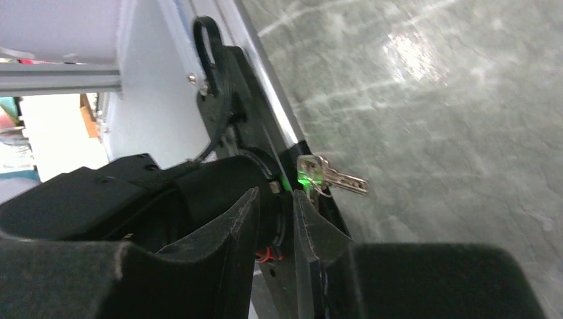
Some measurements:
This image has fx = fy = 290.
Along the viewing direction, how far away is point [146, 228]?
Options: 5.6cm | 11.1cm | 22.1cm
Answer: 11.1cm
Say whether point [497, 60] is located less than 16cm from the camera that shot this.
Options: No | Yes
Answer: Yes
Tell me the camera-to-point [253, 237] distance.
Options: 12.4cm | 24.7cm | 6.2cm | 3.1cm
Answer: 12.4cm
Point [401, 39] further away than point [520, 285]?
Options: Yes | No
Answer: Yes
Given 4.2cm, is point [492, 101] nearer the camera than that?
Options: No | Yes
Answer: No
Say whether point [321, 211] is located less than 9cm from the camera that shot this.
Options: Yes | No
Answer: No
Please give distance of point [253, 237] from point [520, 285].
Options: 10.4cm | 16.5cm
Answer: 10.4cm
